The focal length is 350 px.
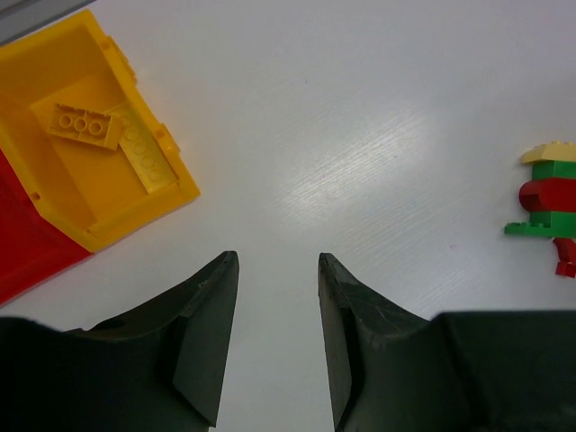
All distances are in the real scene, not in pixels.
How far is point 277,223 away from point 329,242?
0.061 metres

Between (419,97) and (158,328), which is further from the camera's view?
(419,97)

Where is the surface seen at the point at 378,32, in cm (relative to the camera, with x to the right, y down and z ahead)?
(10.0, -21.3, 39.5)

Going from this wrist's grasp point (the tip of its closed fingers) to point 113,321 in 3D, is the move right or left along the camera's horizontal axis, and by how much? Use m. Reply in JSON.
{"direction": "left", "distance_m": 0.033}

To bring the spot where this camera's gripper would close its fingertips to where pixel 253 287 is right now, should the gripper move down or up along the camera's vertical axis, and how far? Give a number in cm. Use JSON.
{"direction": "down", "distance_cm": 5.5}

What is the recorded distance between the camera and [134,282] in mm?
366

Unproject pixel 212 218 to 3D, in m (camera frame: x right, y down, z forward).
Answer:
(-0.083, -0.003, 0.375)

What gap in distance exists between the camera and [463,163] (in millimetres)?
406

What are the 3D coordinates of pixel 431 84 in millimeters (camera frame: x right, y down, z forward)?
(162, -157, 402)

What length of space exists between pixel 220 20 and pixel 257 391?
0.404 meters

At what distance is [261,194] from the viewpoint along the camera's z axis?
0.381 m

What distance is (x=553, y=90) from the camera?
41.8 cm

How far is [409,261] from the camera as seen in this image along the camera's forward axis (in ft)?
1.305

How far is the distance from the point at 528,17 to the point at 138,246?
20.53 inches

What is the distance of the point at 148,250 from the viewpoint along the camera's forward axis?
0.368 m

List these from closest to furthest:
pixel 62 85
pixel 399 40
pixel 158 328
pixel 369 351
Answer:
1. pixel 369 351
2. pixel 158 328
3. pixel 62 85
4. pixel 399 40

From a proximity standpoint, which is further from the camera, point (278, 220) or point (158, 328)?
point (278, 220)

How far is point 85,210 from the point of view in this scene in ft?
1.114

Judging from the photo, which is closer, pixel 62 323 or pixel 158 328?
pixel 158 328

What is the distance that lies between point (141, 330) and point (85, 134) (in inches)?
13.18

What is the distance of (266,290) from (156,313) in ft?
0.990

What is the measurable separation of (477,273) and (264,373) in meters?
0.269

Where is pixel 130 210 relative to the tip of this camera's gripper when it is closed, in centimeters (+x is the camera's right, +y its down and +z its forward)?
(-14.1, -2.6, 17.2)

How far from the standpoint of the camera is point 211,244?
37.5 centimetres

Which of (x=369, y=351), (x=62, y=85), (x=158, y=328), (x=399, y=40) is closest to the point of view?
(x=369, y=351)

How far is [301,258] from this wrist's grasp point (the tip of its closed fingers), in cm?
23.7

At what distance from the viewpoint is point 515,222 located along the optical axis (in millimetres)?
412
